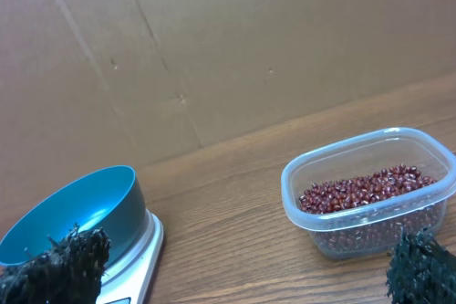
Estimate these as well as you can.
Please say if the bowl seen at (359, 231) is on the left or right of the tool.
Right
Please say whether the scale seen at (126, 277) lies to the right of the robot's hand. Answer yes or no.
No
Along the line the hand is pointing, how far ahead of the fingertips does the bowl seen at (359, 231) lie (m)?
Around 0.131 metres
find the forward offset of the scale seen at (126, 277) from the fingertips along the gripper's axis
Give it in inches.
Around 6.7 inches
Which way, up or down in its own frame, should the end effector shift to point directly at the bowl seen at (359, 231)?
Down
